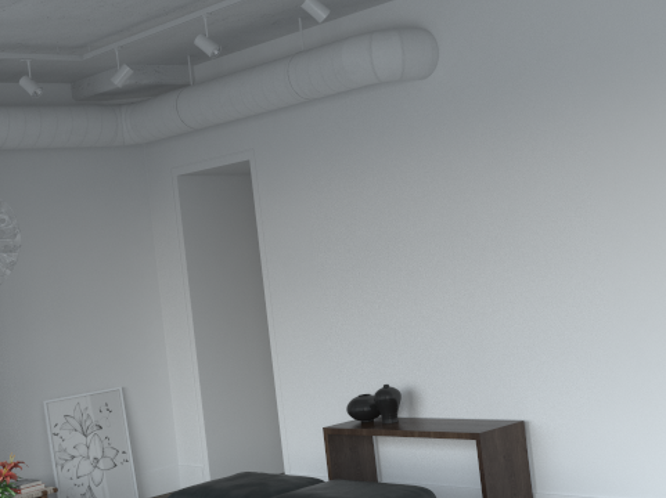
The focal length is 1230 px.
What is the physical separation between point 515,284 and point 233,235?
11.2ft

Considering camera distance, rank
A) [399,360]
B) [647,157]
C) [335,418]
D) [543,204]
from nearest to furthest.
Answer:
[647,157] → [543,204] → [399,360] → [335,418]

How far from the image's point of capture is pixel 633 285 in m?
6.40

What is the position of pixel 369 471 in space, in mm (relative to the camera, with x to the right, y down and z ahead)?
(237, 1430, 7971)

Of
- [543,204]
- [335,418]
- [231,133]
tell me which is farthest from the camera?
[231,133]

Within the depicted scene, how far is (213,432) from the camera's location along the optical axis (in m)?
9.63

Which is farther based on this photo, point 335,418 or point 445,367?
point 335,418

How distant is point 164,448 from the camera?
980 centimetres

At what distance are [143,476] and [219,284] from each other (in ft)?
5.18

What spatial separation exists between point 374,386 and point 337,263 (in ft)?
2.81

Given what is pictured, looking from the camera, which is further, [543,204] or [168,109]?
[168,109]

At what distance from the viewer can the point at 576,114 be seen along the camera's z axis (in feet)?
21.6

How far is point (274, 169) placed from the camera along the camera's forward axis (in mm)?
8645

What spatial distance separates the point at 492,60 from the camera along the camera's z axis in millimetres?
7020

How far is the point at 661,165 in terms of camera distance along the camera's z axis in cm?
620

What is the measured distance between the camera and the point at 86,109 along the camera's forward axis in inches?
358

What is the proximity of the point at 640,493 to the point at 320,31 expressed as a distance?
144 inches

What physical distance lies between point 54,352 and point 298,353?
192cm

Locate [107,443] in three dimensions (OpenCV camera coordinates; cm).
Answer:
(-168, 145, 942)

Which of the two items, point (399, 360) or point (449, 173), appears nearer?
point (449, 173)

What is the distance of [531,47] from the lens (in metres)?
6.79

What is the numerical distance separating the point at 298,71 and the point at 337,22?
564mm

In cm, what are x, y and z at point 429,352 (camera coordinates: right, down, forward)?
(60, 64, 762)
